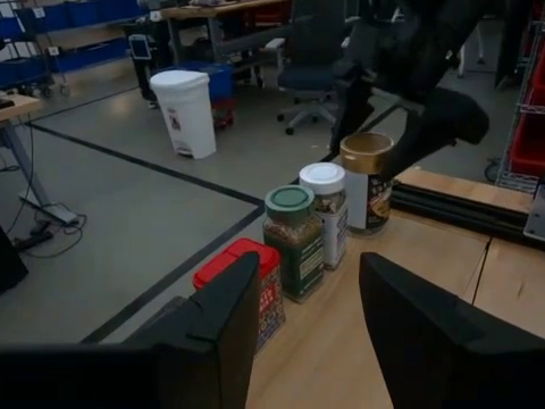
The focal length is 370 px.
(1) Of point (63,89) and point (257,110), which one is farther from the camera?
Solution: Point (63,89), by depth.
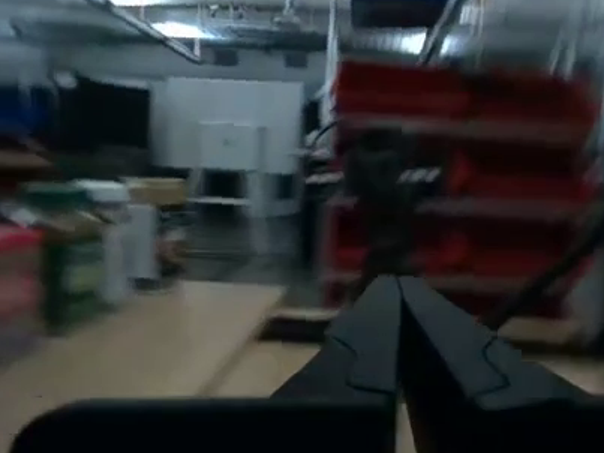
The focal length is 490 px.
(2) Of point (382,195) and point (448,93), which one is farther from the camera?
Solution: Point (448,93), by depth.
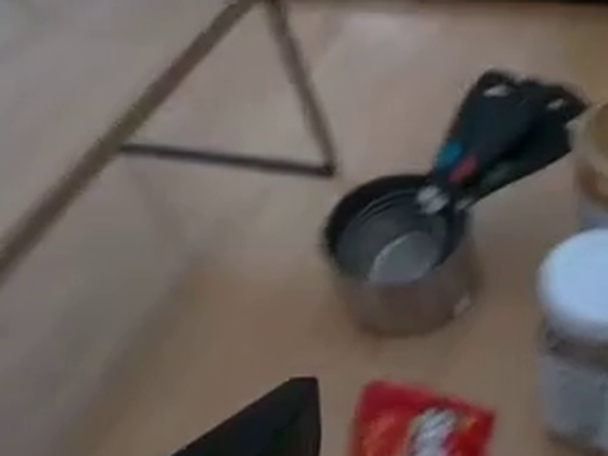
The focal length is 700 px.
(3) Of point (20,354) and point (375,219), which one is farther from the camera?
Solution: Point (20,354), by depth.
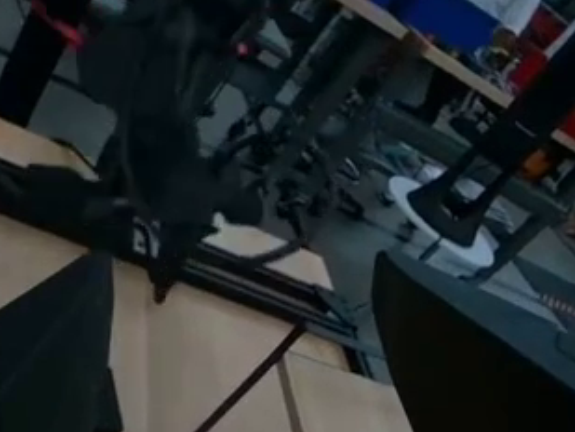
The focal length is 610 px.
(4) Of point (67,367) and point (324,216), which one is farther from the camera?
Solution: Point (324,216), by depth.
